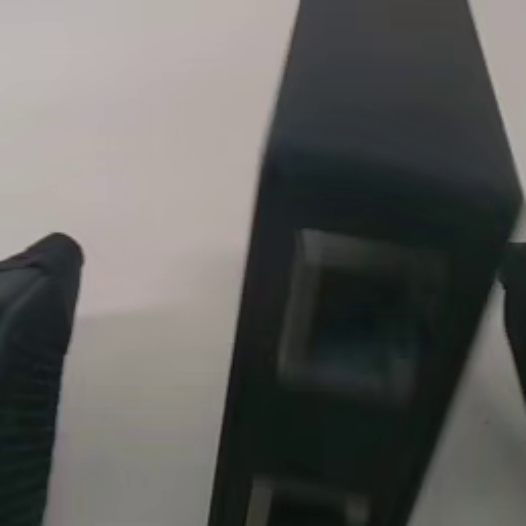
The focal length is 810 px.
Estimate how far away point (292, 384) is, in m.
0.07
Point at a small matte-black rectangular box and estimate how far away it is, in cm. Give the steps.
Pixel: (386, 211)
Edge pixels: (245, 275), (478, 318)
Size in pixels = √((478 - 245)² + (318 - 275)²) = 237 px
True size ≈ 2.0 cm
Distance = focal length × true size / size in pixels = 810 × 2.0 / 237 = 6.8 cm
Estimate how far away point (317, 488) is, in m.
0.08
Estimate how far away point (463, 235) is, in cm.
6.6
